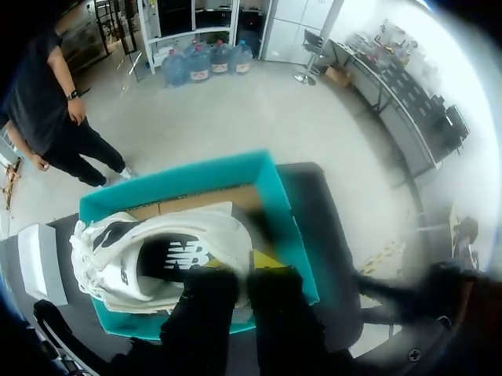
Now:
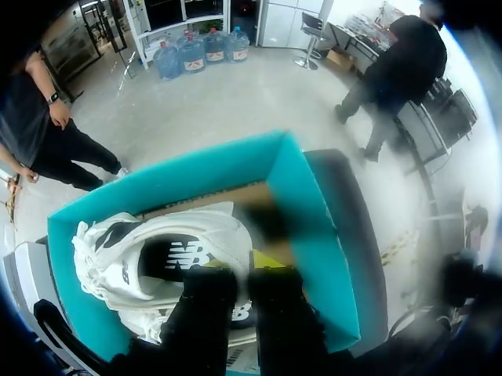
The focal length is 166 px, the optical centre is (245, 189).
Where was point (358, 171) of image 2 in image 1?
[345, 184]
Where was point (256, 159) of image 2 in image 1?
[246, 169]
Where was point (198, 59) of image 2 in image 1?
[204, 70]
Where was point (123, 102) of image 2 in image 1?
[129, 104]
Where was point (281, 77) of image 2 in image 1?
[280, 92]
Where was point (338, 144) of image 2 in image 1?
[329, 158]
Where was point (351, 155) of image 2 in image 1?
[339, 168]
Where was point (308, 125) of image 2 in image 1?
[301, 139]
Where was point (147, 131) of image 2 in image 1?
[152, 134]
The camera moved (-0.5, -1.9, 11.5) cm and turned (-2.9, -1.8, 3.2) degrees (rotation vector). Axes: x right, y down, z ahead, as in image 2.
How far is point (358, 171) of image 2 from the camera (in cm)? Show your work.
Same point in image 1: (345, 184)
Lens distortion: too large to triangulate
Depth by eye ≈ 125.9 cm
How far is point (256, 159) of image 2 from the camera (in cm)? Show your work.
Same point in image 1: (246, 169)
Lens distortion: small
Without the rotation = (246, 169) rotated by (2.9, 1.8, -3.2) degrees = (250, 160)
Shift in x = 250 − 256 = -6 px, too small to triangulate
Depth by eye ≈ 22.1 cm
